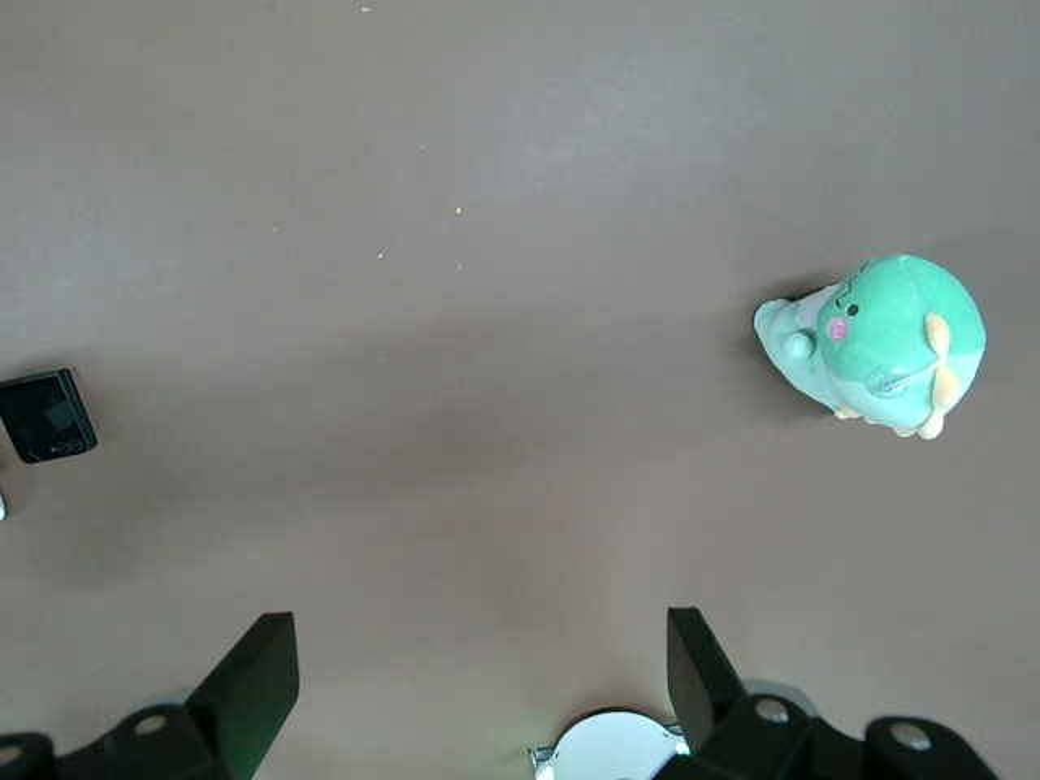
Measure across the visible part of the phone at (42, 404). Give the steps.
Real span ≈ 8.5 cm
Opposite edges: (36, 374), (55, 458)
Span in the image = √((55 - 36)² + (458 - 374)²) = 86 px
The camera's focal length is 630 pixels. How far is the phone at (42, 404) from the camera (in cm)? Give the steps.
Distance from the camera = focal length · real span / span in the image = 630 · 8.5 / 86 = 62.3 cm
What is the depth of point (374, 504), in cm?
64.3
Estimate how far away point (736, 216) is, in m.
0.566
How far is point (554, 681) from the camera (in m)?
0.700
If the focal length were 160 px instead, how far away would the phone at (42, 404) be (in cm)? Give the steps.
Distance from the camera = focal length · real span / span in the image = 160 · 8.5 / 86 = 15.8 cm
